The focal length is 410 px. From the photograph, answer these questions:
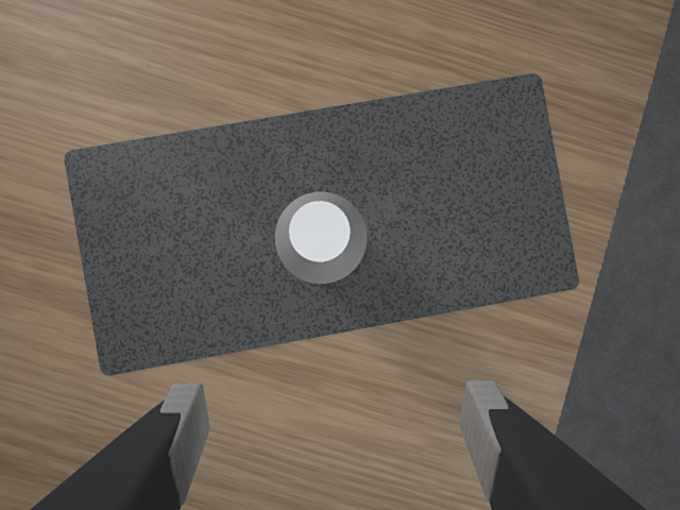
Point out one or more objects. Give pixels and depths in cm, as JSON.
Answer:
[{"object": "bottle", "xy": [321, 237], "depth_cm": 20.0}]

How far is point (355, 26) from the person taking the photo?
1.228 feet

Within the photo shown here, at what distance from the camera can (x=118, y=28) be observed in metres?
0.367

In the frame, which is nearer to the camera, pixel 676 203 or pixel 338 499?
pixel 338 499

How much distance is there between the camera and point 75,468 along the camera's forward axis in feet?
1.178

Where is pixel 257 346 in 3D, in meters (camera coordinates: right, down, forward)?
(-0.074, 0.083, 0.365)

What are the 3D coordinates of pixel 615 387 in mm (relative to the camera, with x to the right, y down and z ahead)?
(805, 386, 1186)

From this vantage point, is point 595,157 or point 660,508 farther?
point 660,508

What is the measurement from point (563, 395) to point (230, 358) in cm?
30.7

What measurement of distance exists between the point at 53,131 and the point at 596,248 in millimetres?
506

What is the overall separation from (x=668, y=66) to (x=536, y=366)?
4.369ft

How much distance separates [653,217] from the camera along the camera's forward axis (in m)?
1.199

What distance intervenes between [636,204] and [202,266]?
1.311 metres

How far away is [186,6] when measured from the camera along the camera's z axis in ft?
1.212

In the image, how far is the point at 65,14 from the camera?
0.366m

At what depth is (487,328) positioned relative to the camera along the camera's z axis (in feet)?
1.224

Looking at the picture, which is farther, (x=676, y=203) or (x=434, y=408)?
(x=676, y=203)

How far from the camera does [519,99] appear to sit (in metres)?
0.377
